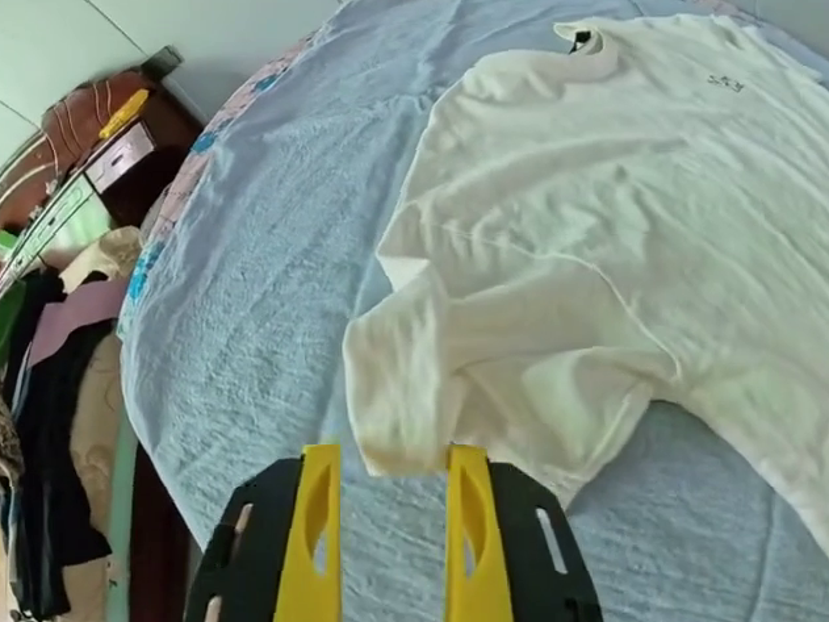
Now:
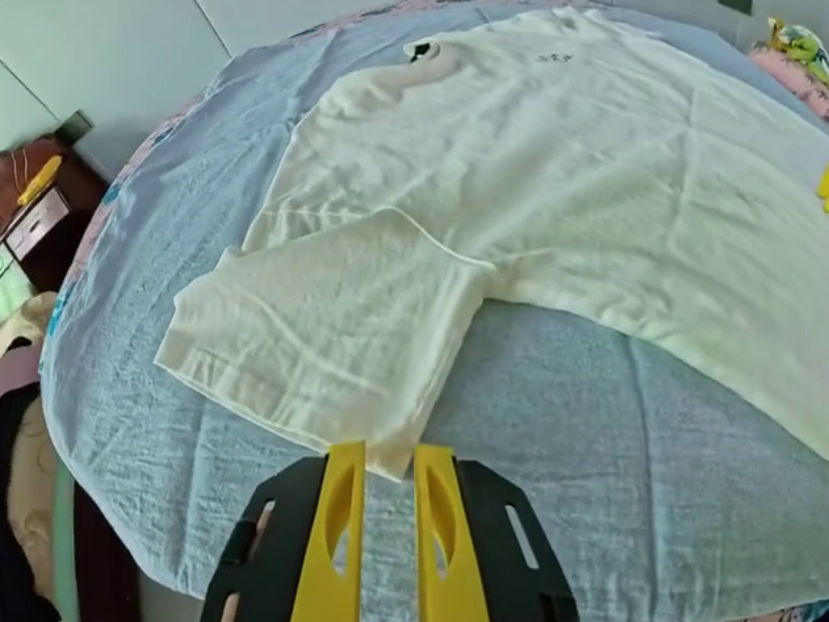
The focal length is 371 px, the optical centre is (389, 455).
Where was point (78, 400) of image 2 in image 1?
[163, 394]
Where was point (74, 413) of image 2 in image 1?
[158, 408]
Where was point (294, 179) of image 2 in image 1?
[437, 175]
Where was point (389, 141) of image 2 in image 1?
[551, 151]
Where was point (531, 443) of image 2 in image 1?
[657, 594]
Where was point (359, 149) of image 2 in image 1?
[515, 152]
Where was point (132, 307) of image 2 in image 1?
[229, 296]
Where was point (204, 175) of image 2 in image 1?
[316, 143]
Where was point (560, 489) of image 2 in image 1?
out of view
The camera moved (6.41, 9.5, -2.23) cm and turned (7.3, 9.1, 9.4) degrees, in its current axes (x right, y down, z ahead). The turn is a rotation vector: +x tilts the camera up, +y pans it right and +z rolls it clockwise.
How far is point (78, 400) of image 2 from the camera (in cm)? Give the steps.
Same point in image 1: (163, 394)
Lens distortion: too large to triangulate
Estimated depth ≈ 37.9 cm
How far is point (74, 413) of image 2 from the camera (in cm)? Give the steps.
Same point in image 1: (158, 408)
Lens distortion: too large to triangulate
Estimated depth ≈ 37.6 cm
